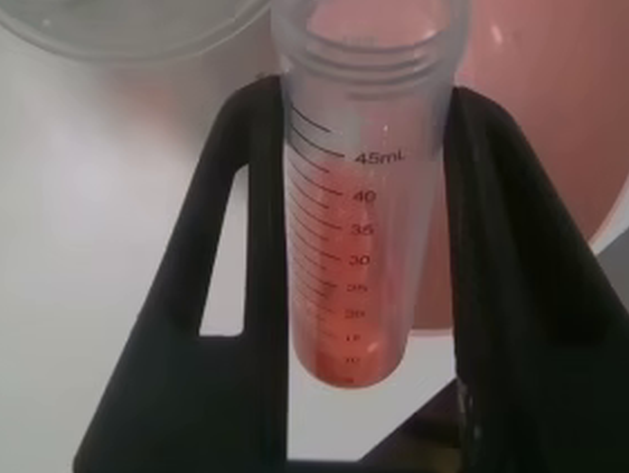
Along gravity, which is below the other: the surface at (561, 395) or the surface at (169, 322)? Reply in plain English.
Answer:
The surface at (169, 322) is lower.
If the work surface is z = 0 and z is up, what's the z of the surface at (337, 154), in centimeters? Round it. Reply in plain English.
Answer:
It's 14 centimeters up.
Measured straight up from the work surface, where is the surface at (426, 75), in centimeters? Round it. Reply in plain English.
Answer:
It's 15 centimeters up.
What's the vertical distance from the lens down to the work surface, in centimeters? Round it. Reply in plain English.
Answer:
It's 25 centimeters up.
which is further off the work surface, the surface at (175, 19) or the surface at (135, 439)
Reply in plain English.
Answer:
The surface at (135, 439) is higher.
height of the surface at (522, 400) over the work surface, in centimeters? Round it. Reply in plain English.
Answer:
Its height is 20 centimeters.
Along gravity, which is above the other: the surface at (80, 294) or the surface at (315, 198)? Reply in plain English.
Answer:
It's the surface at (315, 198).
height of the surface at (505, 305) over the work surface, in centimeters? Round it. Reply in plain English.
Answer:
It's 19 centimeters up.
